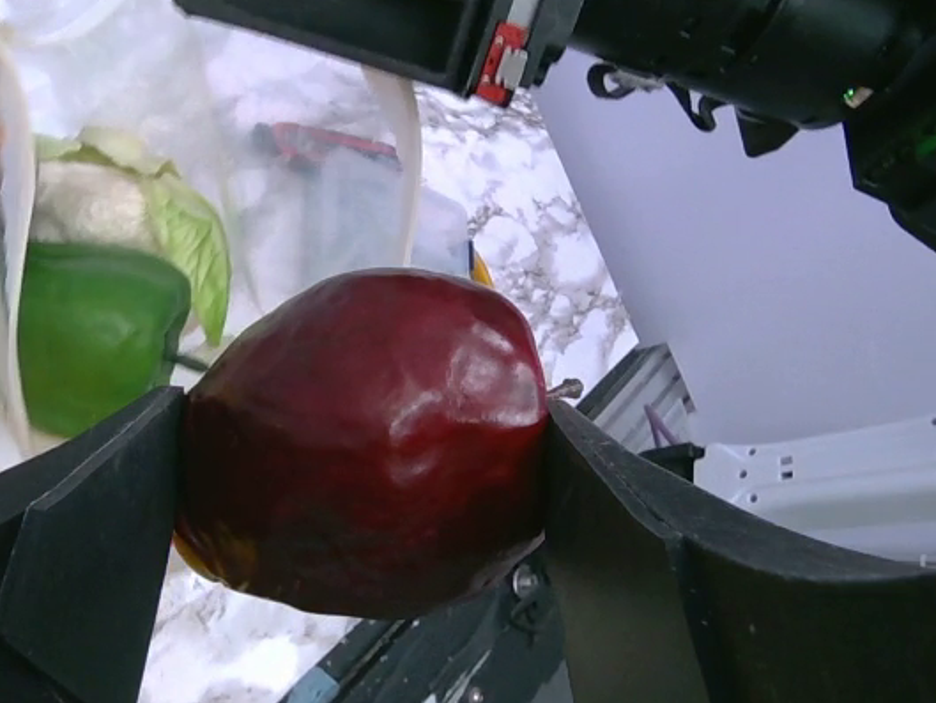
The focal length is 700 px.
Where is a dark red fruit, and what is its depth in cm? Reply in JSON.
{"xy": [365, 434], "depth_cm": 11.3}
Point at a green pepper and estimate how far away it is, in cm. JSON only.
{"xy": [105, 310], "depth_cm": 24.2}
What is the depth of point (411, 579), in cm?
11.9
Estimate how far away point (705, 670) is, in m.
0.067
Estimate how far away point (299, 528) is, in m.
0.117
